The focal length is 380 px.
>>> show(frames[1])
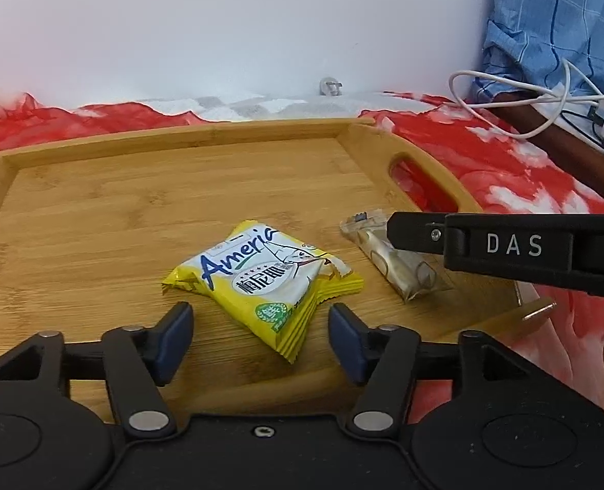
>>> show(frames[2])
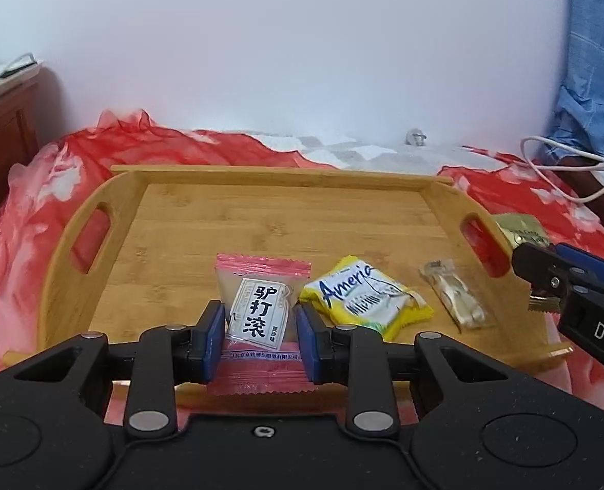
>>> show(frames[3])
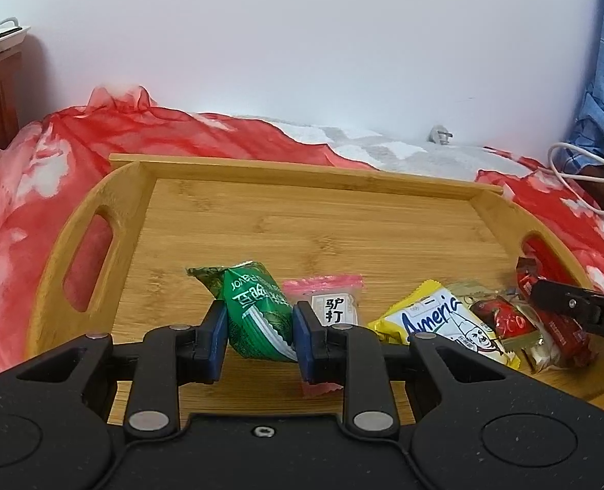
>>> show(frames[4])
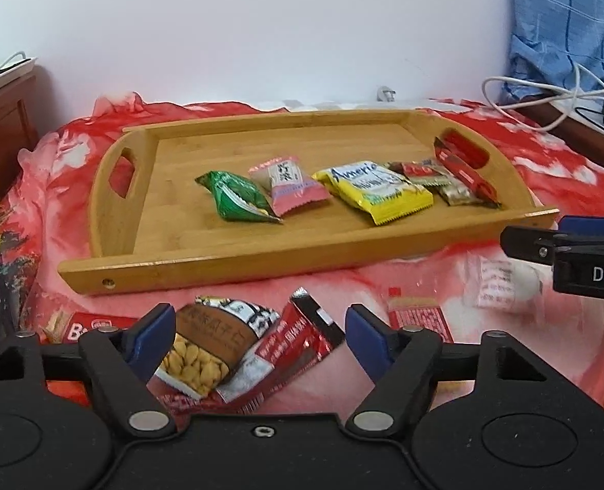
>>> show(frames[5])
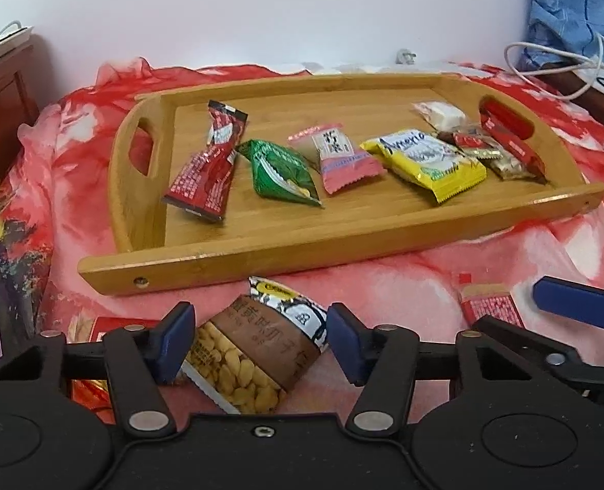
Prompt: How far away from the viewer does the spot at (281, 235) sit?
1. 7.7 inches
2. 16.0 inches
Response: 1. 7.7 inches

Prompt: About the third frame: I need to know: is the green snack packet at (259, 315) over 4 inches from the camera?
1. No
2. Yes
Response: 2. Yes

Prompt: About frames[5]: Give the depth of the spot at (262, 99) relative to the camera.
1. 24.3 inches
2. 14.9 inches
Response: 2. 14.9 inches

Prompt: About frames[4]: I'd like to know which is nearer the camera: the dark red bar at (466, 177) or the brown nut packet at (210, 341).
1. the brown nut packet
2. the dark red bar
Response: 1. the brown nut packet

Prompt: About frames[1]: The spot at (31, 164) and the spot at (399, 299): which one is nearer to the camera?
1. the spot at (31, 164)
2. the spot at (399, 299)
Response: 2. the spot at (399, 299)

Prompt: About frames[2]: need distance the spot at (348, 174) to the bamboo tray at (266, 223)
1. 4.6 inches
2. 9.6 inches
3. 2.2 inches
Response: 1. 4.6 inches

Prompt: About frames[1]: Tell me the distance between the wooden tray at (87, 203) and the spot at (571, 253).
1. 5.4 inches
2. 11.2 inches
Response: 2. 11.2 inches

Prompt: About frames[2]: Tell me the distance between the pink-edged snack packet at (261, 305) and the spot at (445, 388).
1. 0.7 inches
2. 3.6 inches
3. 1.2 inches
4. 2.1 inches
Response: 2. 3.6 inches

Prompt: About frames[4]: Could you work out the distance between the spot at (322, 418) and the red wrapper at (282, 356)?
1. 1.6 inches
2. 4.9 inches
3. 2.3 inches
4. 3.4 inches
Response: 2. 4.9 inches

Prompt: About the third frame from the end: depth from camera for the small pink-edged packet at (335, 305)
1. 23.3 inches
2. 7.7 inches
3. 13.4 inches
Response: 2. 7.7 inches

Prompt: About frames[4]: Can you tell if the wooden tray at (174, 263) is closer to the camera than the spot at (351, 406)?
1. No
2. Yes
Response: 1. No

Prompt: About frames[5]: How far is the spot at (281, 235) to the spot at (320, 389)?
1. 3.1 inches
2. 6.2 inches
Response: 1. 3.1 inches

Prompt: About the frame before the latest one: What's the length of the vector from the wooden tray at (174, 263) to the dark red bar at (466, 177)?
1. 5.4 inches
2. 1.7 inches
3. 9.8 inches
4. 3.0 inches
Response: 3. 9.8 inches

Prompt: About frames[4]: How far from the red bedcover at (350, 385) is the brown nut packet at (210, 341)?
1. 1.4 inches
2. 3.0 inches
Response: 2. 3.0 inches

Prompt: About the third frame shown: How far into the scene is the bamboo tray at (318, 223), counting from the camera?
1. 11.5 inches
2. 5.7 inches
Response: 1. 11.5 inches

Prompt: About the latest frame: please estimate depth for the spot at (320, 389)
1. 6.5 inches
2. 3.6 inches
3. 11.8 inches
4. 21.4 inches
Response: 1. 6.5 inches

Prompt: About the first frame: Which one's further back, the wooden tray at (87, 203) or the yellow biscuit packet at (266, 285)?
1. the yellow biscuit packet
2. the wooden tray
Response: 2. the wooden tray

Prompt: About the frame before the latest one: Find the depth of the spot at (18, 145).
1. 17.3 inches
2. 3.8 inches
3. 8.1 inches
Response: 1. 17.3 inches

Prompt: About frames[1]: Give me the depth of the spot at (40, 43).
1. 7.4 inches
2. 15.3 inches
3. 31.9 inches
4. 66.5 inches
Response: 2. 15.3 inches

